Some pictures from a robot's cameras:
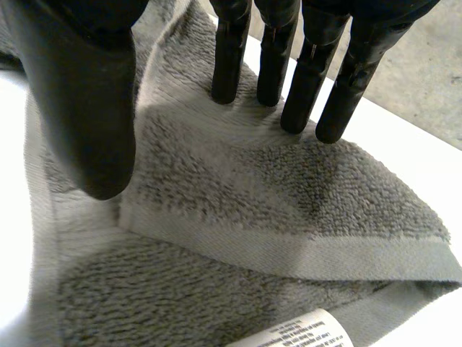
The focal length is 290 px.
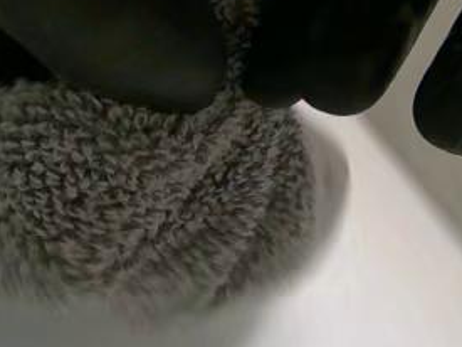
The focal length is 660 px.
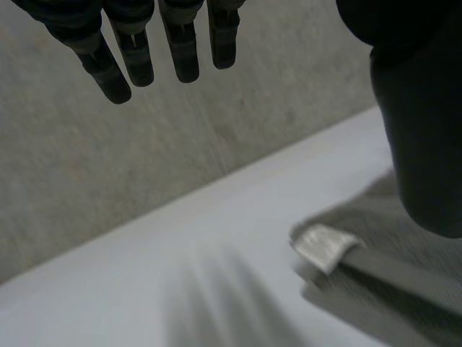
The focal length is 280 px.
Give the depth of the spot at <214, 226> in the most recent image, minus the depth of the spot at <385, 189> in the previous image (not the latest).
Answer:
-11.0 centimetres.
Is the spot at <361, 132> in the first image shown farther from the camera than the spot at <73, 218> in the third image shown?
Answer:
Nope.
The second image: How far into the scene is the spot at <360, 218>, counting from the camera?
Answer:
About 52.5 centimetres.
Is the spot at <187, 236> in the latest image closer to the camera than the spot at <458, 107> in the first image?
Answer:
Yep.
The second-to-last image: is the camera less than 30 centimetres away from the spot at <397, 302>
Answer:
Nope.
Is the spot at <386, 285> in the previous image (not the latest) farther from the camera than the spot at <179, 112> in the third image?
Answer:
Nope.
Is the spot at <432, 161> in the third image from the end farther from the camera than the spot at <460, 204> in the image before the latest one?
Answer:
Nope.
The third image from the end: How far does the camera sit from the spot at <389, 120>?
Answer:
About 56.2 centimetres.
